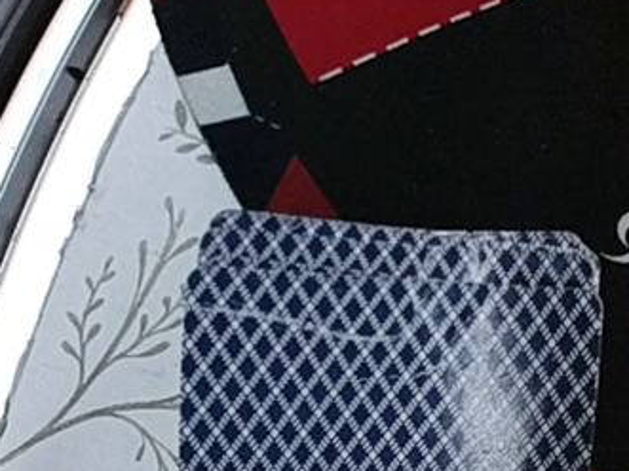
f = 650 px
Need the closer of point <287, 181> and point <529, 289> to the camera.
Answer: point <529, 289>
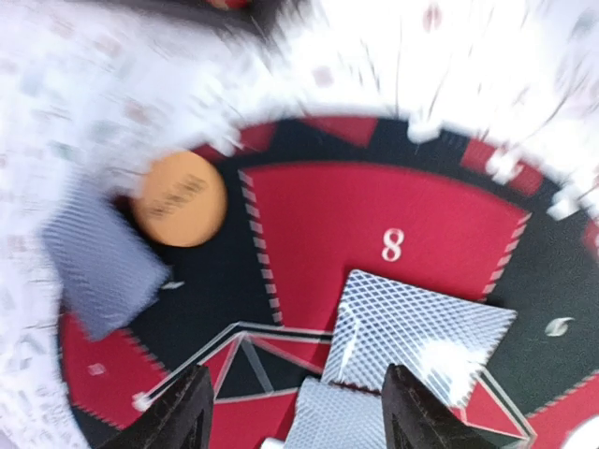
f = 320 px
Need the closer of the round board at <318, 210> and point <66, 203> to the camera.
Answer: round board at <318, 210>
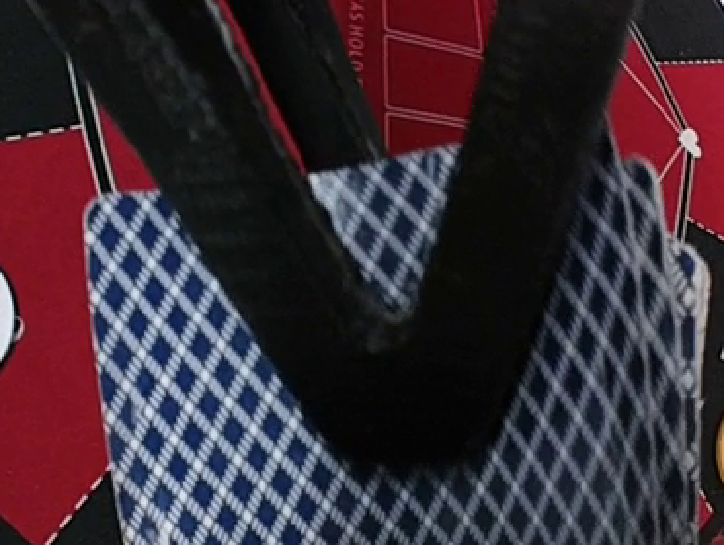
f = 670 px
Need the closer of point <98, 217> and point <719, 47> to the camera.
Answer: point <98, 217>
